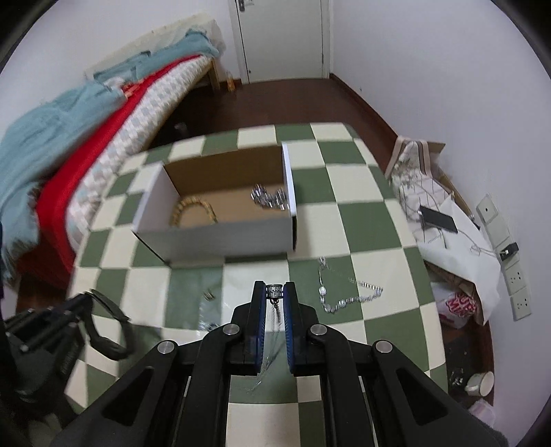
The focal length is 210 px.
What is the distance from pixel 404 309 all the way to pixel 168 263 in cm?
29.2

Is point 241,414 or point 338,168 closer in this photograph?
point 241,414

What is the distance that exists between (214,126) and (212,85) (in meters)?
0.910

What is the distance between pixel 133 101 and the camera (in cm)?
60.6

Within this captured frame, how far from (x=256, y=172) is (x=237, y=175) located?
0.089 ft

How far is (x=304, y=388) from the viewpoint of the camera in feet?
0.542

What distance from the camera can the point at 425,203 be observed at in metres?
0.560

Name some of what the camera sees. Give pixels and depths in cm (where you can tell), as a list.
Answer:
- small gold earring (208, 295): 22.6 cm
- phone (437, 218): 51.8 cm
- silver bracelet (344, 299)
- checkered table (362, 220): 26.4 cm
- gold bead bracelet (193, 210)
- open white cardboard box (220, 234): 21.1 cm

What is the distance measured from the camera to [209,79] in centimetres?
168.8

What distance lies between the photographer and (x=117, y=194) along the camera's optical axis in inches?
13.59

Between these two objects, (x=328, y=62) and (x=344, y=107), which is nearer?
(x=344, y=107)

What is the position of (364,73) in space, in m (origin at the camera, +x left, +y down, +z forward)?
(-0.658, -1.165, 1.114)

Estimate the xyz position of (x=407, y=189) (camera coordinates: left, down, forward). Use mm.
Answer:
(-433, -144, 584)

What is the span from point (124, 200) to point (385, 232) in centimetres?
44.6

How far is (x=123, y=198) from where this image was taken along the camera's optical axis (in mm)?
334

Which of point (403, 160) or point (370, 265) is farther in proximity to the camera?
point (403, 160)

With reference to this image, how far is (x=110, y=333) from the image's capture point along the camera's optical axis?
0.198 meters

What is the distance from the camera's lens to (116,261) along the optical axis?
0.259 metres
